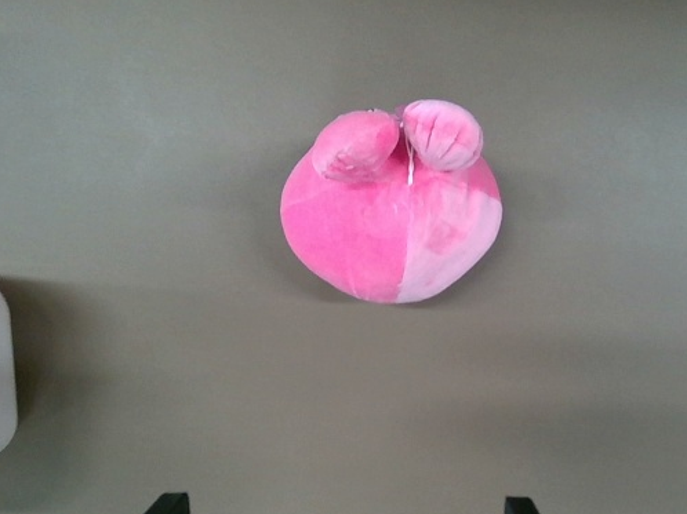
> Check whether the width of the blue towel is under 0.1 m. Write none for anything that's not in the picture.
none
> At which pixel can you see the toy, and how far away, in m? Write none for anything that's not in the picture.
column 393, row 210, 0.379 m
